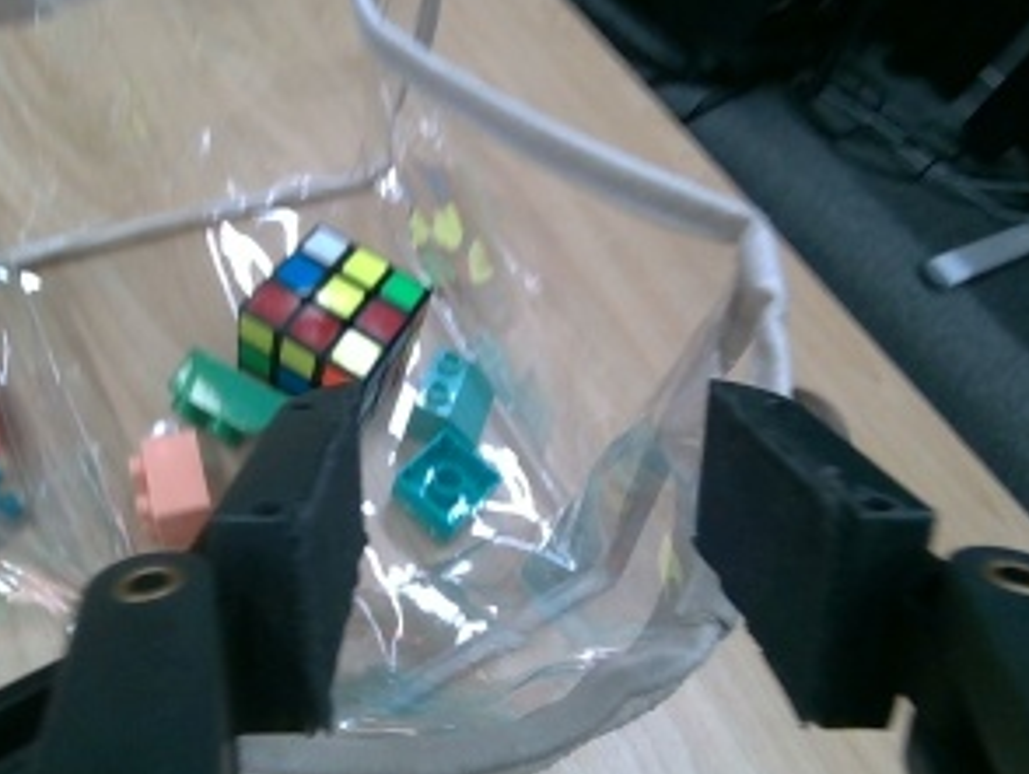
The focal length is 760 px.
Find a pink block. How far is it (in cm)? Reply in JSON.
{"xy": [166, 467], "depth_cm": 27.1}
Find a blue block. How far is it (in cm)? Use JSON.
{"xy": [446, 481], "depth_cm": 31.1}
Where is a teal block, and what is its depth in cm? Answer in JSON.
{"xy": [456, 394], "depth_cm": 31.6}
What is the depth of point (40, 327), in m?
0.32
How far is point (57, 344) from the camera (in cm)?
31.9
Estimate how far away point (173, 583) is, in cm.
6.6
